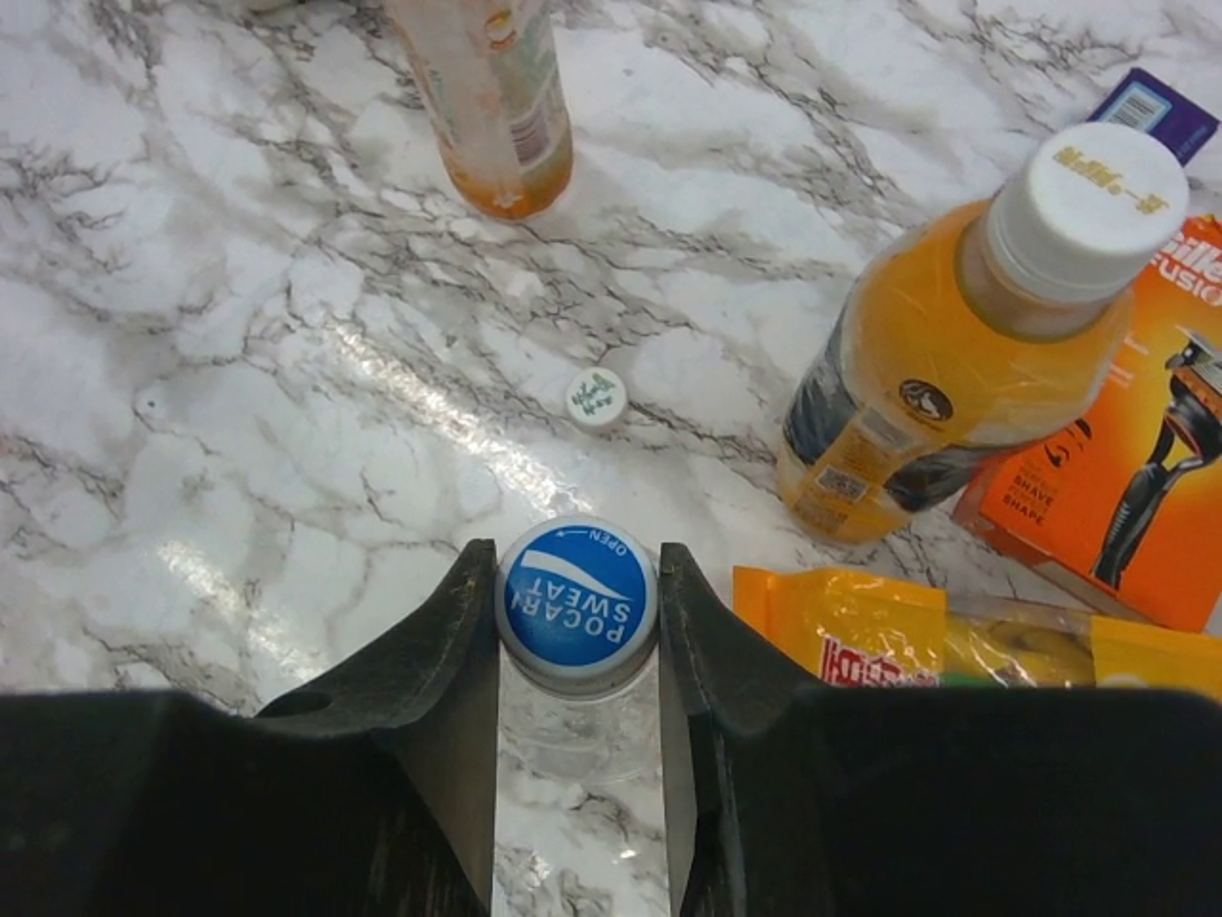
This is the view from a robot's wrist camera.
the depth move for the blue cap @ (577, 593) to reach the loose white cap @ (596, 396), relative to the camera, is farther
Considering only the image's vertical axis, the way the blue cap @ (577, 593) lies from the loose white cap @ (596, 396) is down.
